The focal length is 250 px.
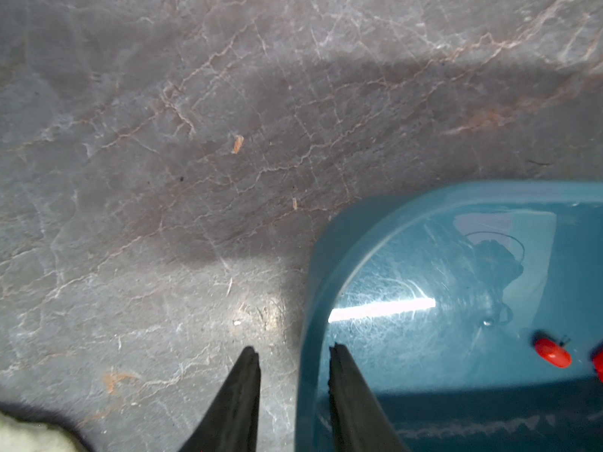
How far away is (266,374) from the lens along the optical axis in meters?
0.148

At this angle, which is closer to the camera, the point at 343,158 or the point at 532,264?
the point at 343,158

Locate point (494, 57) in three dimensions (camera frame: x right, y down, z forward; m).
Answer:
(0.094, -0.077, 0.126)

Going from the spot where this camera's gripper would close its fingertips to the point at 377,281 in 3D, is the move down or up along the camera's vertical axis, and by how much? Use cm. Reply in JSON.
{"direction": "up", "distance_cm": 2.0}

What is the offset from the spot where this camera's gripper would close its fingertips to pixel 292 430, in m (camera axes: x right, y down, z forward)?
(-0.001, 0.070, 0.062)

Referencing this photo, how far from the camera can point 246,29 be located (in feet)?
0.356

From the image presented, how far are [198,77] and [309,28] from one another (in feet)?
0.177

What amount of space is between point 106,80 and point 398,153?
13.9 centimetres

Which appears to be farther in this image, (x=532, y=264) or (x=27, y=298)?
(x=532, y=264)

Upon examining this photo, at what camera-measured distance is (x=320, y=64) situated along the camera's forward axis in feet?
0.380

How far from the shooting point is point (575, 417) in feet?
0.580

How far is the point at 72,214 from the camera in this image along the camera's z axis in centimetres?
11.5

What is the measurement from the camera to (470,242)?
0.141m

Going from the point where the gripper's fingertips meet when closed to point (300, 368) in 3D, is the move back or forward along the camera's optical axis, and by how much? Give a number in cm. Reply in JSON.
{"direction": "back", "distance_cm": 1.7}

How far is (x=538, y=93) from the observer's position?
133 mm

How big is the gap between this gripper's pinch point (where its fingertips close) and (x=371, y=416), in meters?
0.039

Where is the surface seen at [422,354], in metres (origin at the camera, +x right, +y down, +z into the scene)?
(0.071, 0.071, 0.155)

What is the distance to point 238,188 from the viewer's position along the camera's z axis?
123mm

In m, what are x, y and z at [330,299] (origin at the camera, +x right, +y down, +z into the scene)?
(0.008, 0.020, 0.076)

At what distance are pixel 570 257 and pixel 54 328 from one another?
0.283 metres

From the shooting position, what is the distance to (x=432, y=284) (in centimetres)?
14.4

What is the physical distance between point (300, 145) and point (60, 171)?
11.2cm

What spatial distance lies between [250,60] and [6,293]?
0.160 m
